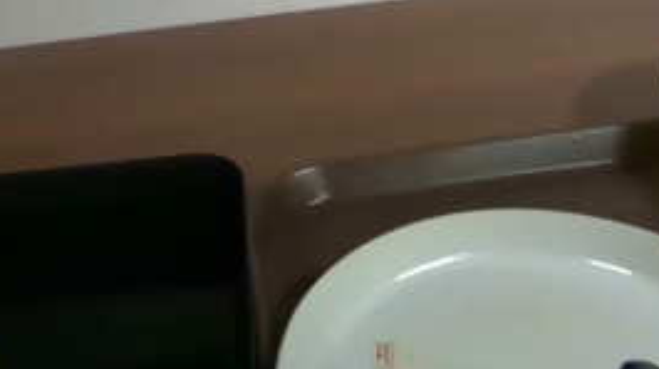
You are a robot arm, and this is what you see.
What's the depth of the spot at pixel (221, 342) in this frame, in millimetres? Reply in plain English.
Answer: The spot at pixel (221, 342) sits 337 millimetres from the camera.
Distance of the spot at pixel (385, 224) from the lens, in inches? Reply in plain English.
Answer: The distance from the camera to the spot at pixel (385, 224) is 15.5 inches.
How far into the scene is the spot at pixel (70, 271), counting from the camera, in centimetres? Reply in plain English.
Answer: The distance between the lens and the spot at pixel (70, 271) is 37.5 centimetres.
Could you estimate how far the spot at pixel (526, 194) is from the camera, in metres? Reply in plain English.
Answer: The estimated depth of the spot at pixel (526, 194) from the camera is 0.408 metres.
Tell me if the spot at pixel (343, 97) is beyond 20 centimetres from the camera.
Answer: yes
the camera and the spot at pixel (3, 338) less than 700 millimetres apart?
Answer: yes
